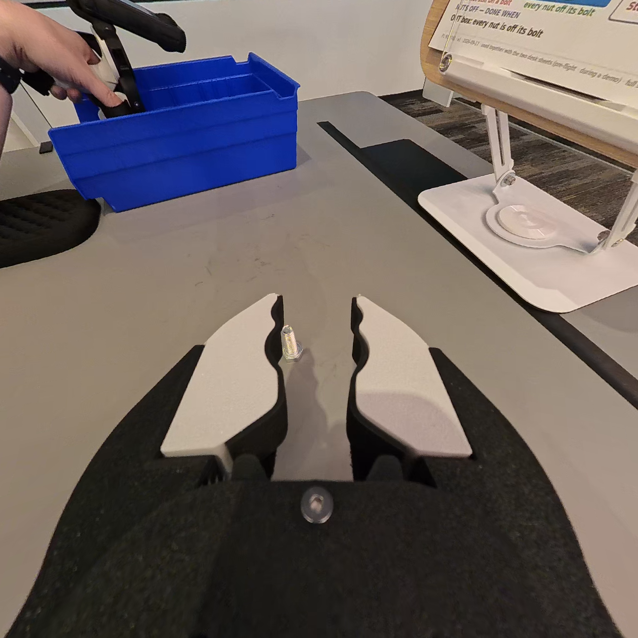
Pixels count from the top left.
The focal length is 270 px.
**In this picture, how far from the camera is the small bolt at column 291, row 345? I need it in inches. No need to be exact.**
About 8 in.

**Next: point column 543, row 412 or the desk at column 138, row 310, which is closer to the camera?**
Point column 543, row 412.

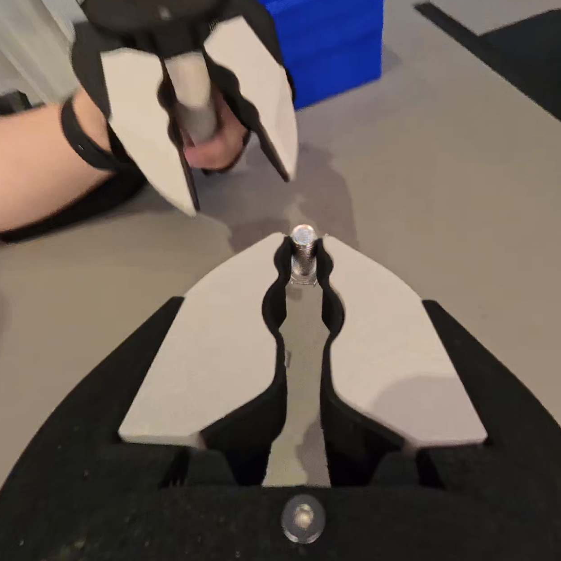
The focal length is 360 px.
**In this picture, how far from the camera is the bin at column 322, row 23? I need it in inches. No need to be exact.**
About 13 in.

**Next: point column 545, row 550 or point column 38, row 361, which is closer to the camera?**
Point column 545, row 550.

